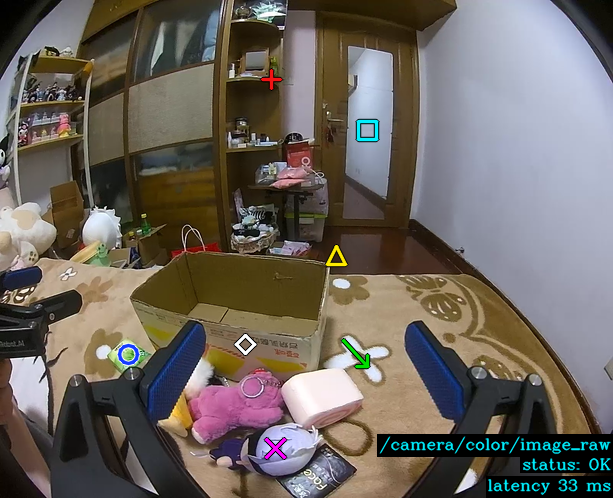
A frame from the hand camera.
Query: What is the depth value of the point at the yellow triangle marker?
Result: 160.7 centimeters
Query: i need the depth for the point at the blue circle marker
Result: 24.4 centimeters
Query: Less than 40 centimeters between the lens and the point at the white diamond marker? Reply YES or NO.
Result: YES
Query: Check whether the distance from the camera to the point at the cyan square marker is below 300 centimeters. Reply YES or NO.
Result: YES
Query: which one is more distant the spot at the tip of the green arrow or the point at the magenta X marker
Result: the spot at the tip of the green arrow
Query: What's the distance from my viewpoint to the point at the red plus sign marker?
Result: 110.7 centimeters
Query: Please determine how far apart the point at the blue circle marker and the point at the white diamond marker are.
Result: 20.0 centimeters
